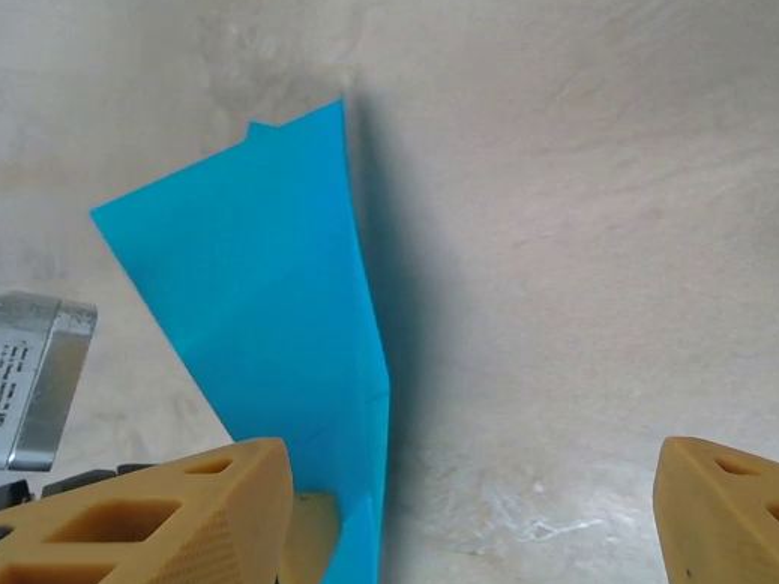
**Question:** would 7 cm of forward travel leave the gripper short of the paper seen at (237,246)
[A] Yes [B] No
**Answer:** A

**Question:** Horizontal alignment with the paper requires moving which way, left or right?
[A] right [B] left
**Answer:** B

